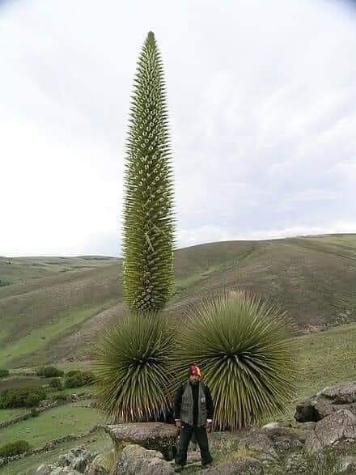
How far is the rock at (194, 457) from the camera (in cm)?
924.2
